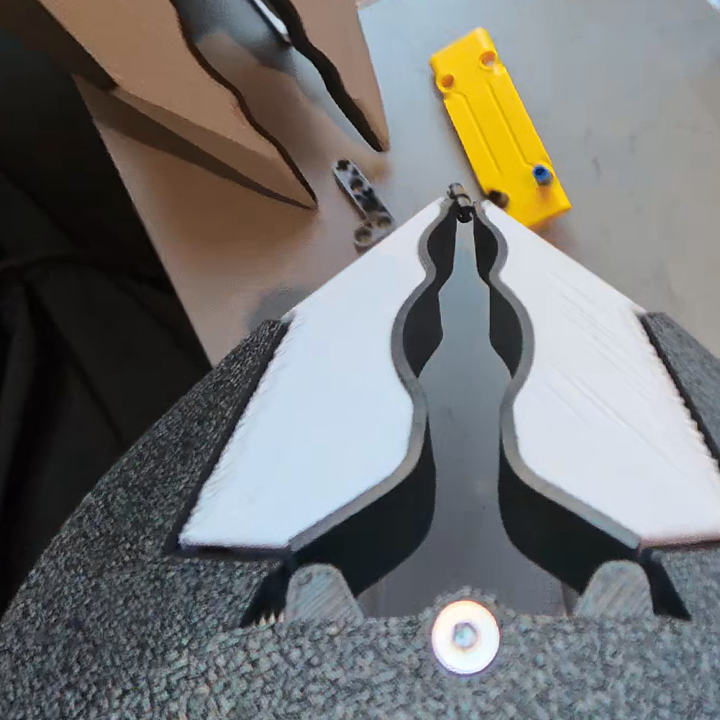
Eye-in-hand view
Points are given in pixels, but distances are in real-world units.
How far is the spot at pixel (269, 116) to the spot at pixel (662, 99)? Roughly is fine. Around 14 cm.
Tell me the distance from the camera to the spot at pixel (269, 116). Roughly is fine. Around 20 cm.
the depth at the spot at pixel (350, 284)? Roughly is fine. Around 11 cm.
